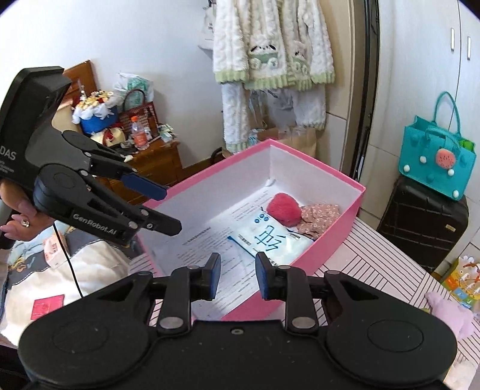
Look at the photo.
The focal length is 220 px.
Could a parallel gripper set to 12 cm close around the red pompom located at (284,207)? yes
Which is farther from the spot the photo was taken from, the black suitcase or the pink box? the black suitcase
What's the z-distance of the red pompom located at (284,207) from the camera? A rough figure will do. 37 cm
